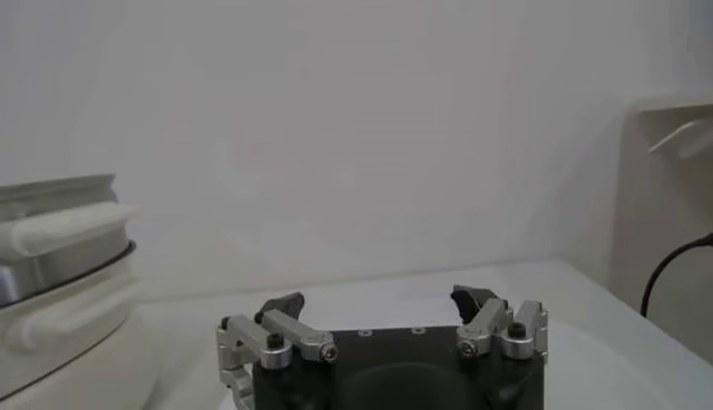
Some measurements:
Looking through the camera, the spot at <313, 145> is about 55.1 cm away.
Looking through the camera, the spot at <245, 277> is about 61.9 cm away.
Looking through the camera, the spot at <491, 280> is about 52.4 cm away.
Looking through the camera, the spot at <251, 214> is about 58.9 cm away.
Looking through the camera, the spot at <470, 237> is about 57.0 cm away.
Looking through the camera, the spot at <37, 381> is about 25.1 cm away.
